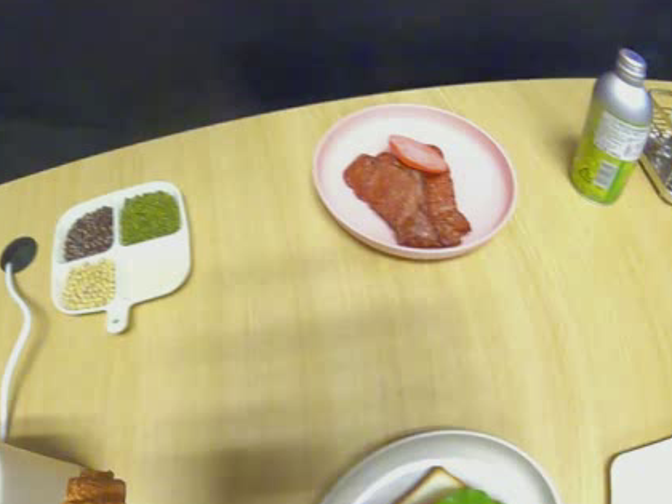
Tell me if the meat plate at (415,183) is beyond 21 cm from the camera.
1. Yes
2. No
1
If I drew a straight line from the meat plate at (415,183) to the point at (434,378), how long would it be?
1. 19.6 cm
2. 36.8 cm
3. 10.4 cm
1
In this image, is the point at (282,8) over 100 cm away from the camera?
1. No
2. Yes
1
